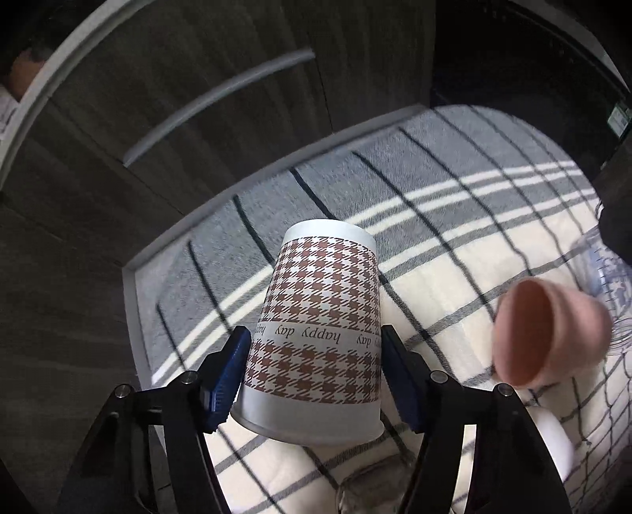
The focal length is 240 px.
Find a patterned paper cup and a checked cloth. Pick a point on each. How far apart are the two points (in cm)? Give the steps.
Patterned paper cup: pixel (310, 388), depth ~ 7.6 cm
Checked cloth: pixel (468, 200), depth ~ 18.1 cm
Offset in the image plane ~ 17.4 cm
Depth offset = 18.1 - 7.6 = 10.5 cm
Straight-line distance = sqrt(offset in the image plane**2 + depth offset**2) = sqrt(17.4**2 + 10.5**2) = 20.3 cm
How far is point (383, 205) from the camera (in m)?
0.20
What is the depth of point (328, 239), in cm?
10.4
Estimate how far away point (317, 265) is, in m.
0.10
